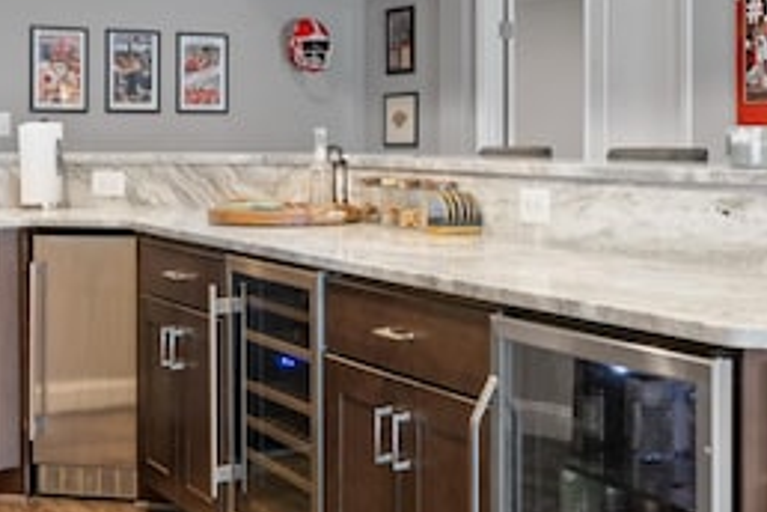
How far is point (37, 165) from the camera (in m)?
4.80
